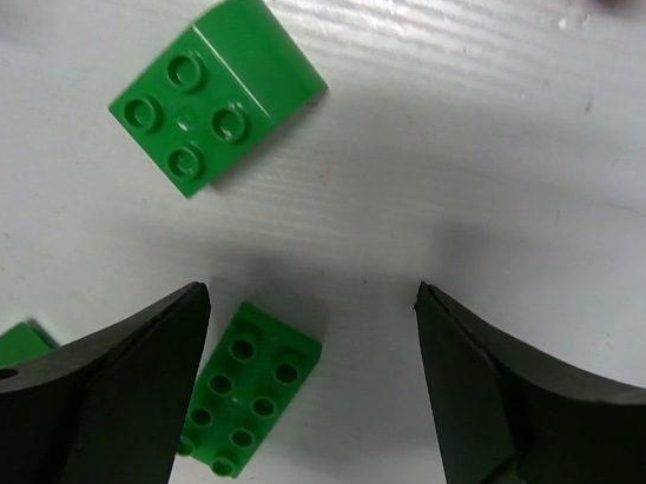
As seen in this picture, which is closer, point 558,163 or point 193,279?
point 558,163

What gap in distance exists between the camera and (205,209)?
147 mm

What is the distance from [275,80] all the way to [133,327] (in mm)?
68

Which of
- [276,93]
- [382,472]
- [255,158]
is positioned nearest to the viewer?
[276,93]

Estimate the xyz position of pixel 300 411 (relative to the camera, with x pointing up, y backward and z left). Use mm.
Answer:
(-62, -169, 8)

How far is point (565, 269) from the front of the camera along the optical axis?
0.463ft

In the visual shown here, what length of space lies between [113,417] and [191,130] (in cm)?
7.0

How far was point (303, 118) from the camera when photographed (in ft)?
0.441

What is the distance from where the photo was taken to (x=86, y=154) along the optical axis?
0.474ft

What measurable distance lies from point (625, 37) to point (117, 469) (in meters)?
0.158

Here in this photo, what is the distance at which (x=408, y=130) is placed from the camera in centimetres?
13.3

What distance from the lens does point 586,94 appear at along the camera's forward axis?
0.125 metres

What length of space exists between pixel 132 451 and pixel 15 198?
101 mm

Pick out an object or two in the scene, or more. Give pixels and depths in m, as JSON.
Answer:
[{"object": "flat brick", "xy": [249, 389], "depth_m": 0.156}, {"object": "sloped brick", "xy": [216, 91], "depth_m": 0.116}]

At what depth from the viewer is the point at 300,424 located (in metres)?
0.171

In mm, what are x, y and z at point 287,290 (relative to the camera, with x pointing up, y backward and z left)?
(-16, -153, 12)

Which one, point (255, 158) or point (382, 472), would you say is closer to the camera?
point (255, 158)

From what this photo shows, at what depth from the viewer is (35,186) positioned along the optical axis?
0.150 metres
